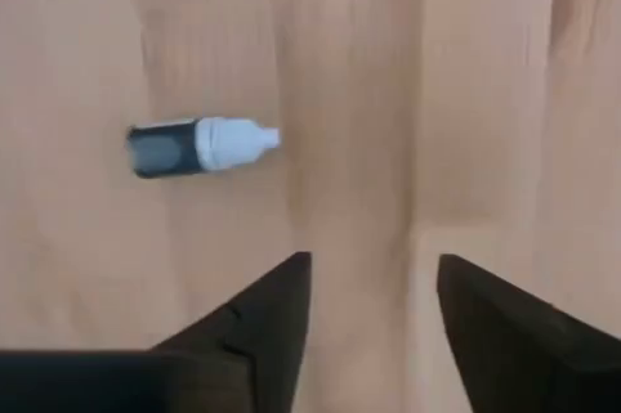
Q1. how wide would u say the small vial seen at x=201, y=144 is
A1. About 1.7 cm, judging by the image.

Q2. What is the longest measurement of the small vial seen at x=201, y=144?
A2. My estimate is 4.9 cm.

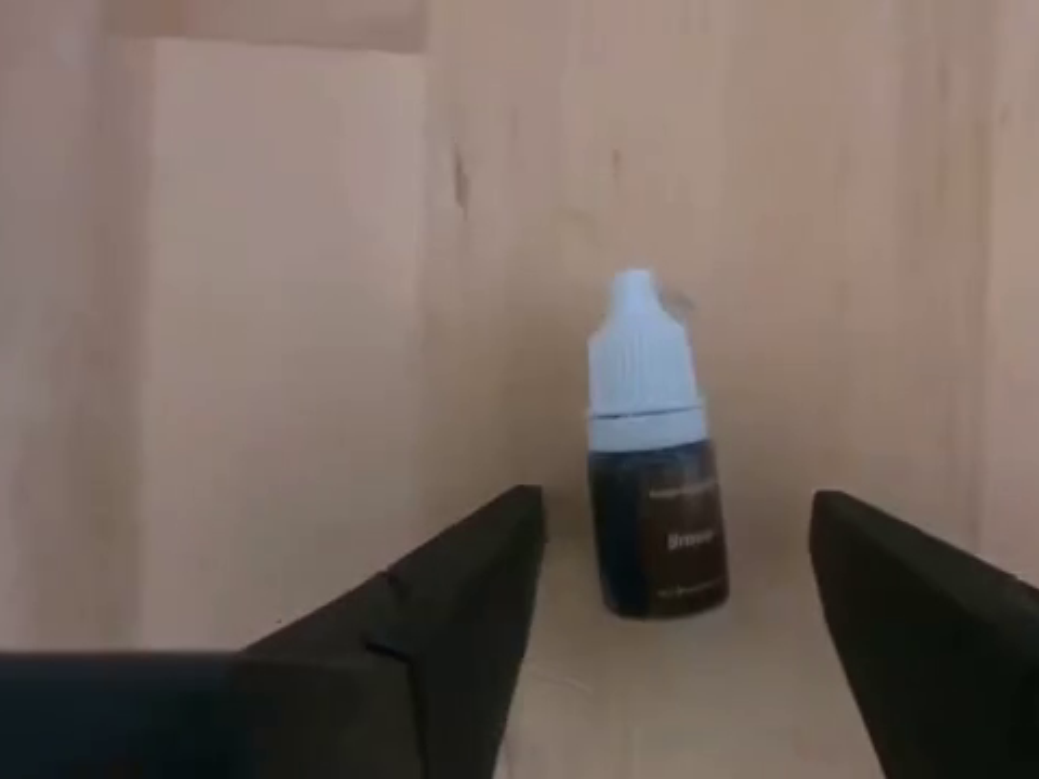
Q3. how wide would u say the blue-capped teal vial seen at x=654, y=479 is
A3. About 1.6 cm, judging by the image.

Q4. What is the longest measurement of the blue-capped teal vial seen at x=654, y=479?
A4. My estimate is 4.9 cm.

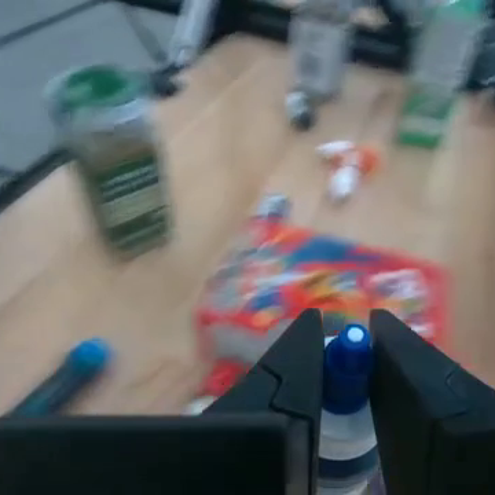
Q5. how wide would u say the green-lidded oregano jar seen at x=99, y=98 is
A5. About 4.1 cm, judging by the image.

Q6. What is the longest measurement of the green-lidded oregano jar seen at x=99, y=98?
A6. My estimate is 10.9 cm.

